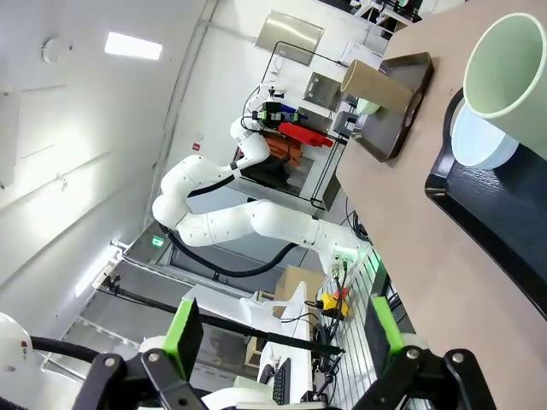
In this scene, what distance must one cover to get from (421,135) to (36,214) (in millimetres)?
2439

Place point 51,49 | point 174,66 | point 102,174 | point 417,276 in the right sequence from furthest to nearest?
1. point 174,66
2. point 102,174
3. point 51,49
4. point 417,276

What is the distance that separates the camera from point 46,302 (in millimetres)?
2214

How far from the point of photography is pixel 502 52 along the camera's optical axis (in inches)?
6.81

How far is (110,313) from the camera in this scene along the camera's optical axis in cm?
297.4

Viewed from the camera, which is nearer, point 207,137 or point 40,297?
point 40,297

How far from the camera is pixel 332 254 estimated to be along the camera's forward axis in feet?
3.331

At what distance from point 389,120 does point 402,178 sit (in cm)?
24.0

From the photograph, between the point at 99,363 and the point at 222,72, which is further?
the point at 222,72

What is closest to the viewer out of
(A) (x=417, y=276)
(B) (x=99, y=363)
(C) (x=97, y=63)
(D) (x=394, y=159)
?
(B) (x=99, y=363)

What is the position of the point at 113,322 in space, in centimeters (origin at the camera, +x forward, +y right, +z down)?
(290.9, -179.4, 119.4)

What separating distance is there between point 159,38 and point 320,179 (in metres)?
2.940

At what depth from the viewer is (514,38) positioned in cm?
15.6

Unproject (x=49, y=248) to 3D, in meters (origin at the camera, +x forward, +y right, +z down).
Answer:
(2.140, -1.948, 0.302)

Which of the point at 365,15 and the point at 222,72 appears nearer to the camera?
the point at 365,15

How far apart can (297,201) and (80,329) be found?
10.718ft

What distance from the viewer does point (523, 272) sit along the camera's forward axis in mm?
236

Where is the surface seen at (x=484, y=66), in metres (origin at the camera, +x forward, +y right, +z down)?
(0.185, 0.161, -0.115)

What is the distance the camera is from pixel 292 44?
12.144 feet

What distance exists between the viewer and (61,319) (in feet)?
8.231

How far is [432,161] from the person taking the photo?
20.05 inches

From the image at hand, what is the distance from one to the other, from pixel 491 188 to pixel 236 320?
0.826m

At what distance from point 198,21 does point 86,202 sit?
266.5cm
